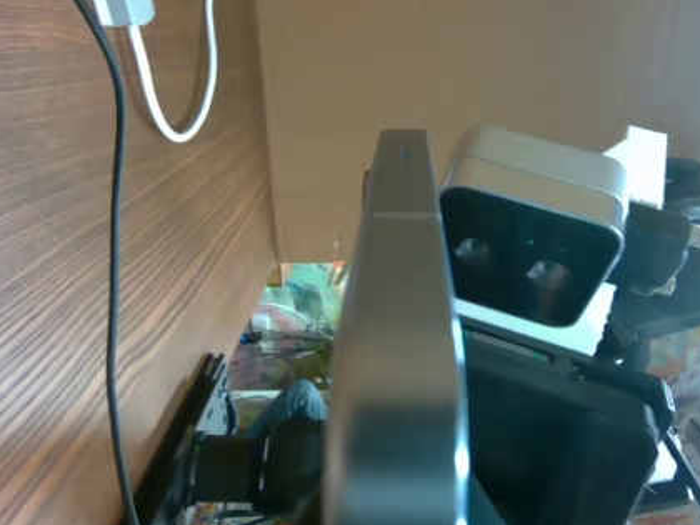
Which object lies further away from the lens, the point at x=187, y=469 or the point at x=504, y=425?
the point at x=187, y=469
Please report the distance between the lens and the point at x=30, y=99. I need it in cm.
~33.8 cm
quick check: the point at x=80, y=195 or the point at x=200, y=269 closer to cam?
the point at x=80, y=195
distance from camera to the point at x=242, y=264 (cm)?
~77.9 cm
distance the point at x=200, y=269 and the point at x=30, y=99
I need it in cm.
~29.9 cm
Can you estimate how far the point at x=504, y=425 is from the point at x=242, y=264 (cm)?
~67.0 cm
